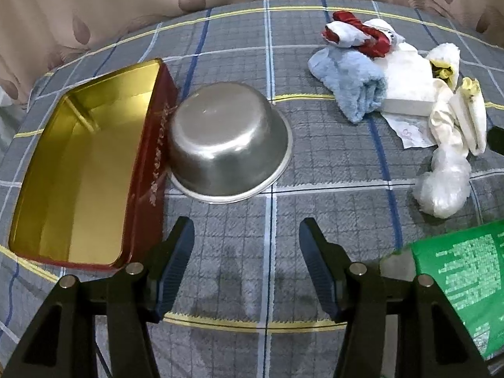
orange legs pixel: Can't see any orange legs
rolled light blue fluffy towel (x, y): (352, 82)
pixel of the upturned stainless steel bowl: (228, 143)
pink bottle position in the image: Not in this picture
camera range to the plaid grey-blue cloth-covered table at pixel (250, 239): 176 mm
